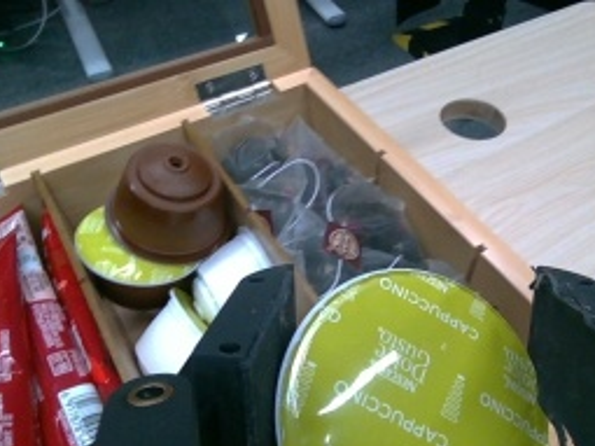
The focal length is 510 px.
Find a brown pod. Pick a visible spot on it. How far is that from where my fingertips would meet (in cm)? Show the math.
Where the fingertips would meet: at (414, 314), depth ≈ 11.4 cm
Brown pod: at (166, 204), depth ≈ 20.1 cm
Ahead = object depth − fingertip depth = 20.1 − 11.4 = 8.7 cm
Right of the fingertips ≈ -9.1 cm
Down from the fingertips ≈ -3.8 cm
Distance = √(ahead² + right² + down²) = √(8.7² + (-9.1)² + (-3.8)²) = 13.2 cm
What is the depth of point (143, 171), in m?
0.201
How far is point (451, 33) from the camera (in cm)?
151.3
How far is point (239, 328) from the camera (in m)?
0.077
